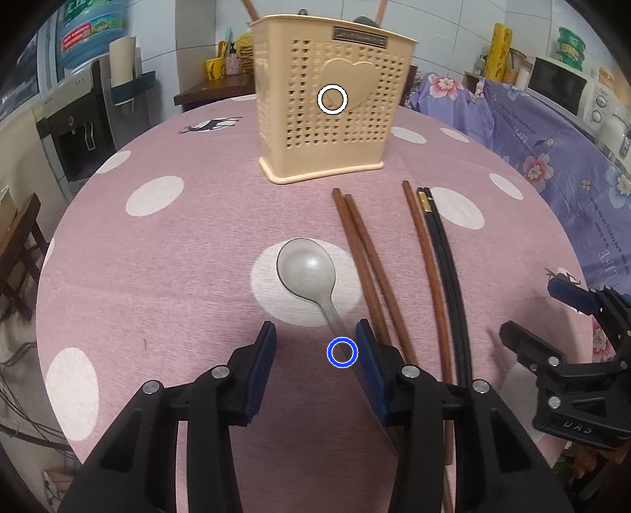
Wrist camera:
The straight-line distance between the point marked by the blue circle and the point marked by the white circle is 18.9 centimetres.
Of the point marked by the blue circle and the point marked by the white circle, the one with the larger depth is the point marked by the white circle.
